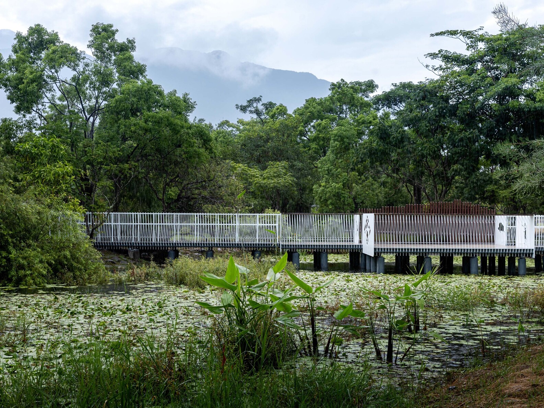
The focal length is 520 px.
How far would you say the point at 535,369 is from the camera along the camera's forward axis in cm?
407

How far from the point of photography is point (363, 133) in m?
28.7

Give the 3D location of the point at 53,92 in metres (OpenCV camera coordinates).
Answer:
(-9.26, -4.72, 22.21)

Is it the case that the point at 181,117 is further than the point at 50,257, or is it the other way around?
the point at 181,117

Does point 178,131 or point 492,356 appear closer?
point 492,356

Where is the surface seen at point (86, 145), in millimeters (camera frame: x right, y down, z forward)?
(-7277, -2290, 20497)

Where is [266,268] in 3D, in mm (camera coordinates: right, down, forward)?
(-141, 1575, 12635)

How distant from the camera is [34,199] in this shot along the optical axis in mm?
12571

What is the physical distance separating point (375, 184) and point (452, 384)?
970 inches

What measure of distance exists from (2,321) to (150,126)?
49.6 ft

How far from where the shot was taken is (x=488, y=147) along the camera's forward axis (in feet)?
74.9

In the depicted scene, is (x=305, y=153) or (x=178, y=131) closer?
(x=178, y=131)

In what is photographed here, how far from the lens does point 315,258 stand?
18327mm

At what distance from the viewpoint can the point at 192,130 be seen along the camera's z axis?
72.7 ft

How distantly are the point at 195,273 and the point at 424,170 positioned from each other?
18217mm

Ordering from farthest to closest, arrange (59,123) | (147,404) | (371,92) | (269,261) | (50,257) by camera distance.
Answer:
(371,92) → (59,123) → (269,261) → (50,257) → (147,404)

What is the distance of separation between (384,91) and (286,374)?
25.3m

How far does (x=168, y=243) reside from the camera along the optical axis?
62.5ft

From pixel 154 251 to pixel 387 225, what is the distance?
9.80 m

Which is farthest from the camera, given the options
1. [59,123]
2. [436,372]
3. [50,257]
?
[59,123]

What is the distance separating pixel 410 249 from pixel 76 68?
612 inches

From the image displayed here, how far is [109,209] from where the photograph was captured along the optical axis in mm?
19764

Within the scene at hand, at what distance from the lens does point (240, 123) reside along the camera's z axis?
38.6 metres
